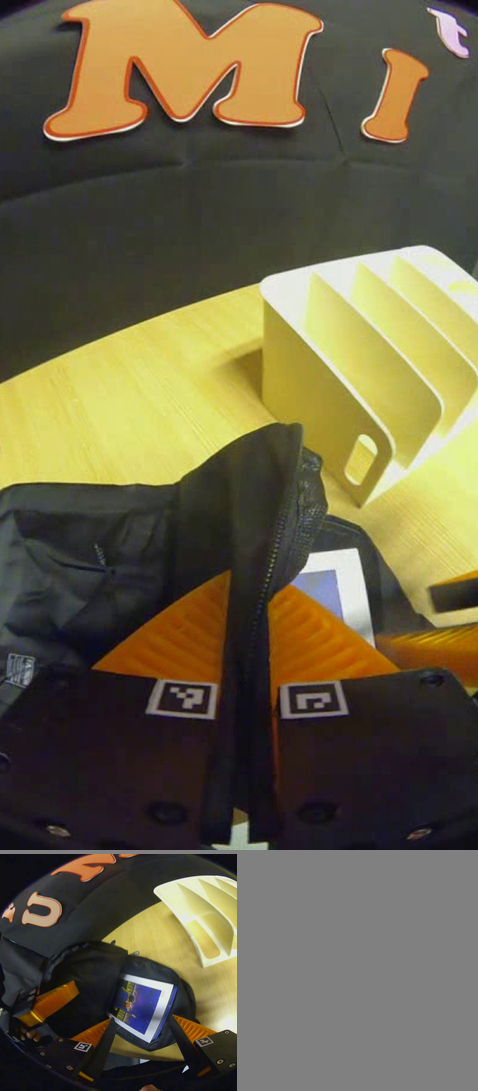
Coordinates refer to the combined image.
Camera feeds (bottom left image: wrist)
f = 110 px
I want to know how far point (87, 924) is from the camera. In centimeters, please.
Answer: 57.7
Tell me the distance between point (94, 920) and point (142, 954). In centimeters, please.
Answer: 39.9
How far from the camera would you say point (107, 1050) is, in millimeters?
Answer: 84
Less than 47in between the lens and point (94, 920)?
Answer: yes
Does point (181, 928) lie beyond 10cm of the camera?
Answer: yes
